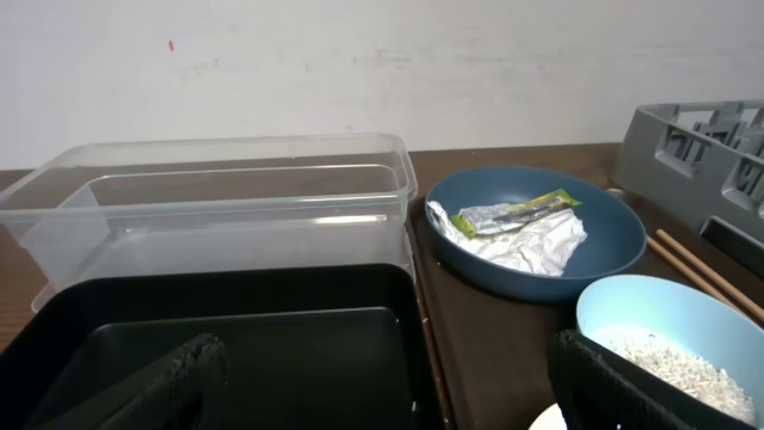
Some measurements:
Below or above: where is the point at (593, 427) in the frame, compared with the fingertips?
below
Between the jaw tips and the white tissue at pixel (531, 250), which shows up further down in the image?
the jaw tips
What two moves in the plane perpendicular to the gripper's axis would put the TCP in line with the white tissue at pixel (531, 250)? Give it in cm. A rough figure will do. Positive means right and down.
14, 11
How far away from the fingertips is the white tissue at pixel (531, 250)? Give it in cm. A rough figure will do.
30
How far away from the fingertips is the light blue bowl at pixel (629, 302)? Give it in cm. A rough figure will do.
28
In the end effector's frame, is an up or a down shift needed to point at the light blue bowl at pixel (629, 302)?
down
